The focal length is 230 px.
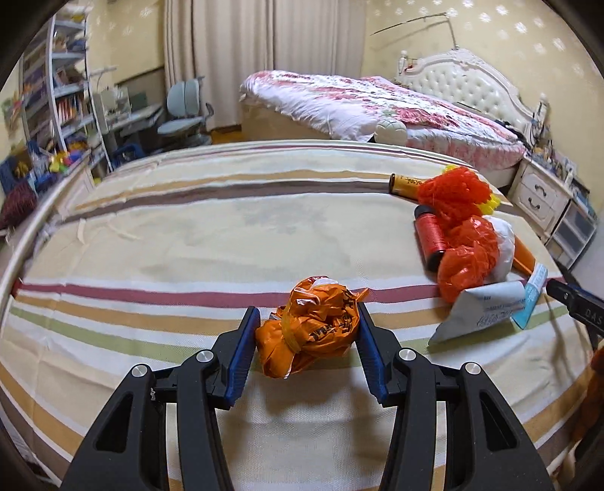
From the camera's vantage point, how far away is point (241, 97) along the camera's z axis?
1.675 meters

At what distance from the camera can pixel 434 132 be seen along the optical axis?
2.060ft

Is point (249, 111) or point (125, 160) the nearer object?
point (125, 160)

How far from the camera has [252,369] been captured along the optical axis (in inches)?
4.46

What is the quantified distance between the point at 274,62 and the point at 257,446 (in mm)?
2989

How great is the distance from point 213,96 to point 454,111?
2386 millimetres

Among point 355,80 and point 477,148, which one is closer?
point 477,148

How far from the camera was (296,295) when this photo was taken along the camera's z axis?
0.104m

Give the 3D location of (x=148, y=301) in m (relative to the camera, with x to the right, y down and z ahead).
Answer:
(-0.115, 0.035, 0.139)

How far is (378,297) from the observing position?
148 mm

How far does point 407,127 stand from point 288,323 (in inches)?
28.50

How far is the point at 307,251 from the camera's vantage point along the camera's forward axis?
178 millimetres

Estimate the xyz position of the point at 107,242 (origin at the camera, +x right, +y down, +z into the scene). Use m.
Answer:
(-0.213, -0.012, 0.182)

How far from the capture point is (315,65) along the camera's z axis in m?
2.165

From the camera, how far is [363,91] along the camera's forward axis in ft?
3.400

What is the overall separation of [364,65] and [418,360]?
11.846 feet

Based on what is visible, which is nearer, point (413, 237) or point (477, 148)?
point (413, 237)

